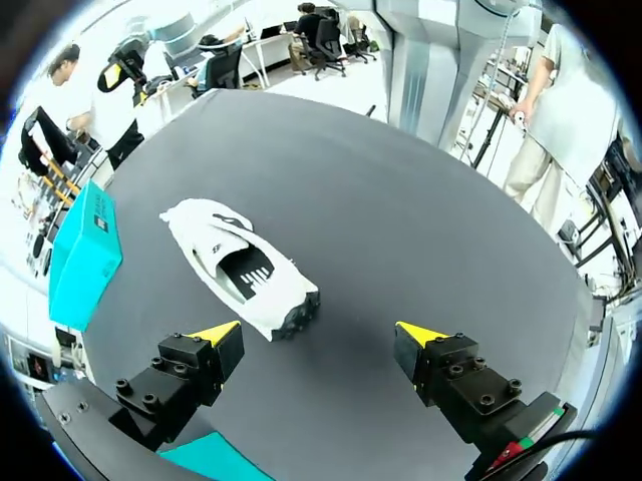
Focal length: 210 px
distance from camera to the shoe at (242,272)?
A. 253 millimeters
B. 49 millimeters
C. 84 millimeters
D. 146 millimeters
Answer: A
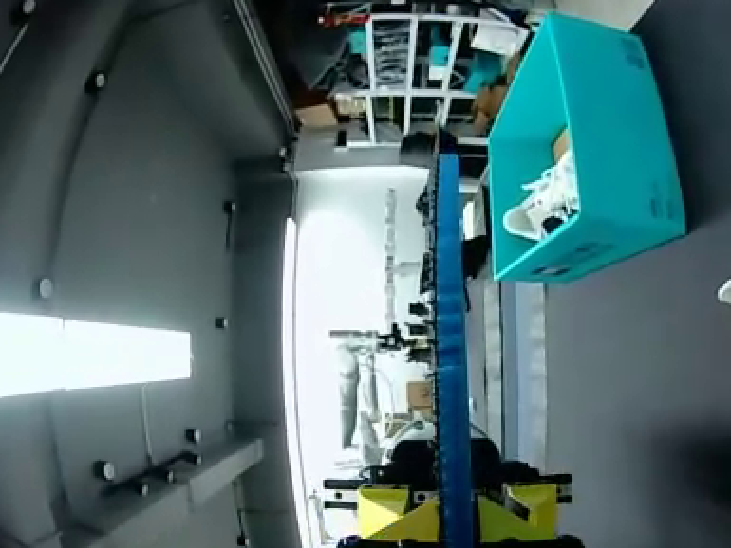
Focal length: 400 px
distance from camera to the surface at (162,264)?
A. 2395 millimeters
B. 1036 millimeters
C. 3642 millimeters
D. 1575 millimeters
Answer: C
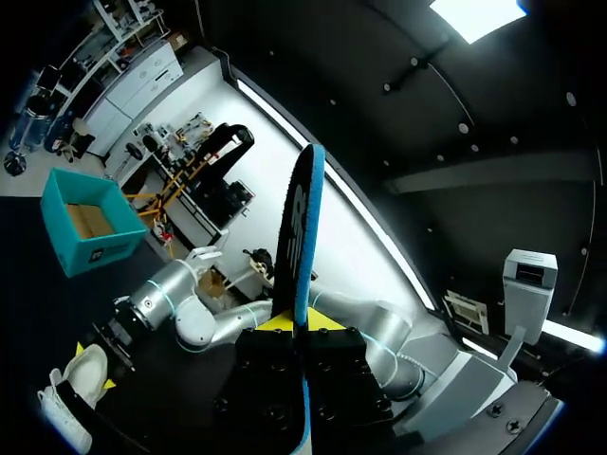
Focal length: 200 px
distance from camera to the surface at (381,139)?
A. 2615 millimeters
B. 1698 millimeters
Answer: A
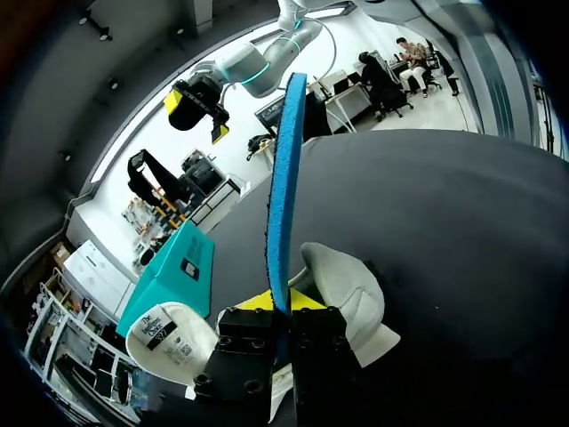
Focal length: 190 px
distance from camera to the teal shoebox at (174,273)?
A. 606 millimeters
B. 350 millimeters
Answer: B
